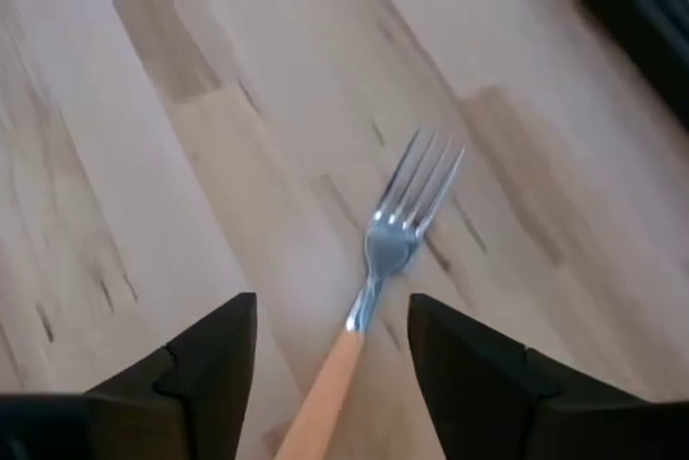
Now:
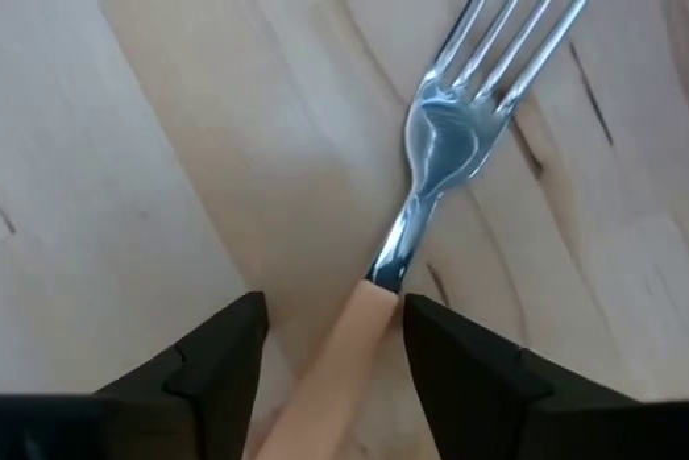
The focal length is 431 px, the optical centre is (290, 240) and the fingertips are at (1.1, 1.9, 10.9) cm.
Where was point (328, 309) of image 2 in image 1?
[322, 351]
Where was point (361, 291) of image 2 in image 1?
[344, 333]
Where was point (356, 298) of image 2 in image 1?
[341, 337]
